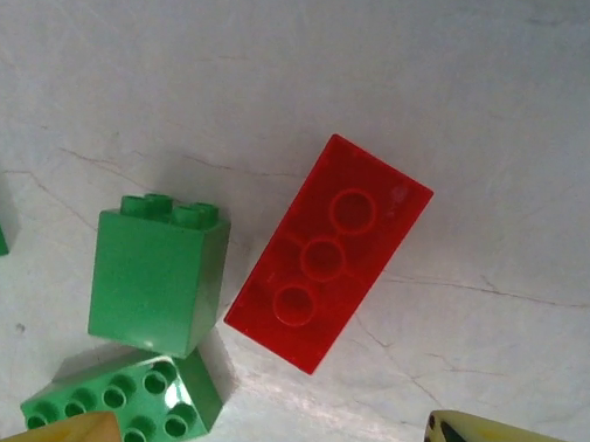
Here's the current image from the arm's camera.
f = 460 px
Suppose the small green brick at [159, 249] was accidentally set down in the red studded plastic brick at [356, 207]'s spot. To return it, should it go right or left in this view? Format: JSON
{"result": "left"}
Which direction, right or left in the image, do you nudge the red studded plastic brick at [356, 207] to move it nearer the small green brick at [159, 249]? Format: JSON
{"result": "left"}
